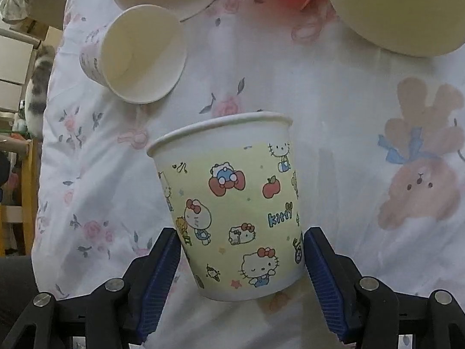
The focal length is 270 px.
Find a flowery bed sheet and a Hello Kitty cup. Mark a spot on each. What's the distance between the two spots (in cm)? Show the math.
Flowery bed sheet: at (403, 245), depth: about 10.2 cm
Hello Kitty cup: at (235, 207), depth: about 9.4 cm
Gap across the image: about 8.0 cm
Depth gap = 10.2 - 9.4 = 0.8 cm
Straight-line distance = sqrt(gap across the image^2 + depth gap^2) = sqrt(8.0^2 + 0.8^2) = 8.0 cm
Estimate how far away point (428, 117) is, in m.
0.108
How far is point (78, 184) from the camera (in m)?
0.229
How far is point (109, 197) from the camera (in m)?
0.201
